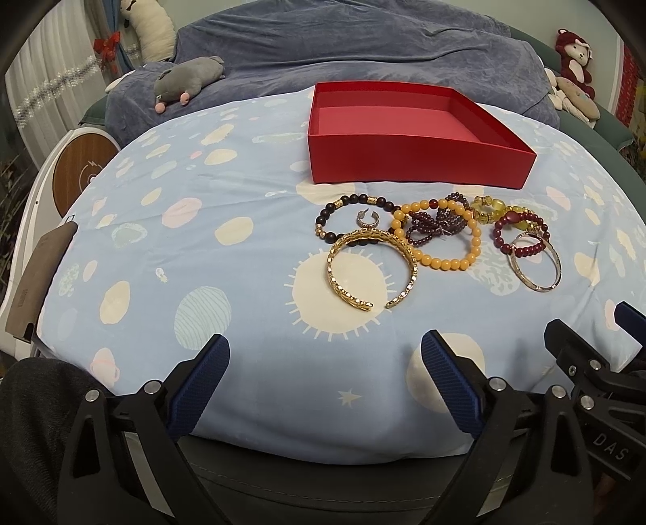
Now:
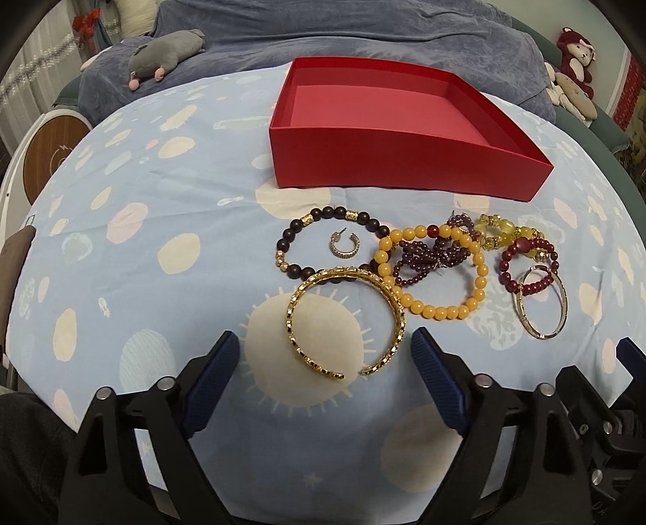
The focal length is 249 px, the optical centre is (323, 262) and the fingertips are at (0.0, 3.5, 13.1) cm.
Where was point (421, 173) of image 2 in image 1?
[425, 168]
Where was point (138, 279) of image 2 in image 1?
[196, 251]
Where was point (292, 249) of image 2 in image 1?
[328, 224]
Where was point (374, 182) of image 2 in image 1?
[389, 177]
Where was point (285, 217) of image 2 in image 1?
[321, 203]
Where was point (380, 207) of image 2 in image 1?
[394, 194]
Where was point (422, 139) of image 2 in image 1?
[425, 140]
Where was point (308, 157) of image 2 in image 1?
[337, 158]
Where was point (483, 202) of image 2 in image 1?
[478, 190]
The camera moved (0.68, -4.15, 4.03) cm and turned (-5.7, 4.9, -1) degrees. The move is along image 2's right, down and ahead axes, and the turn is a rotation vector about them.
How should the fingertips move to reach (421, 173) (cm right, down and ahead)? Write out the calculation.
In image 1: (425, 168)
Lens distortion: too large to triangulate
Depth ≈ 16.3 cm
Right of the camera ≈ 7.1 cm
Down from the camera ≈ -6.4 cm
Offset = (right, down, depth) − fingertips = (7.1, -6.4, 16.3) − (0.0, 3.5, 13.1) = (7.1, -9.9, 3.2) cm
If I closed now, would that point be between the fingertips? no
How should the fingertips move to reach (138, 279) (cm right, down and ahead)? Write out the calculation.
In image 1: (196, 251)
Lens distortion: too large to triangulate
Depth ≈ 13.7 cm
Right of the camera ≈ -12.8 cm
Down from the camera ≈ 1.2 cm
Offset = (right, down, depth) − fingertips = (-12.8, 1.2, 13.7) − (0.0, 3.5, 13.1) = (-12.8, -2.3, 0.6) cm
If I closed now, would that point be between the fingertips? no
